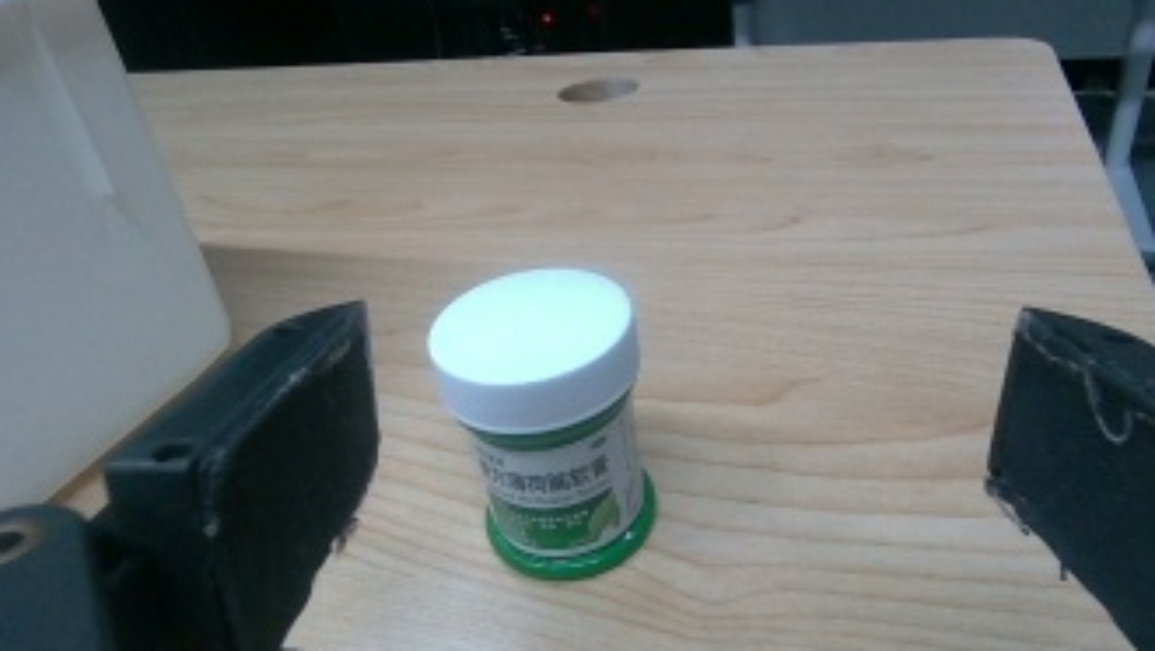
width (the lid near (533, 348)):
4 centimetres
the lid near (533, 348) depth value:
14 centimetres
